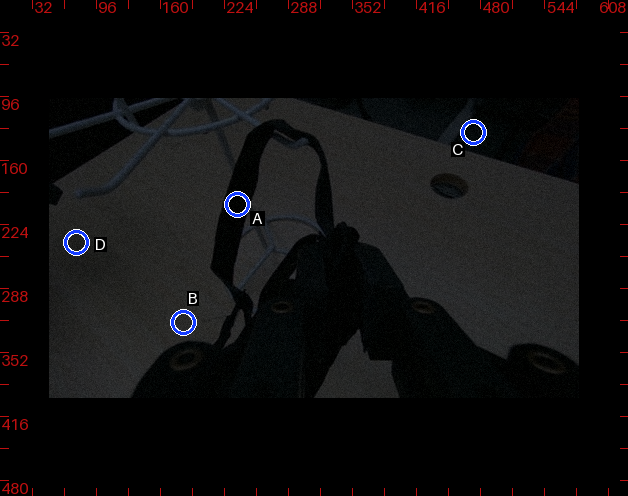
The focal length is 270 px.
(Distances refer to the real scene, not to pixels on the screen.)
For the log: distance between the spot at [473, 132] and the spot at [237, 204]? 62.8 in
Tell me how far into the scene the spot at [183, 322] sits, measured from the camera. 11.7 in
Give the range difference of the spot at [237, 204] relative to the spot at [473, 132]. -48.7 in
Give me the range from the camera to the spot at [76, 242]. 14.8 in
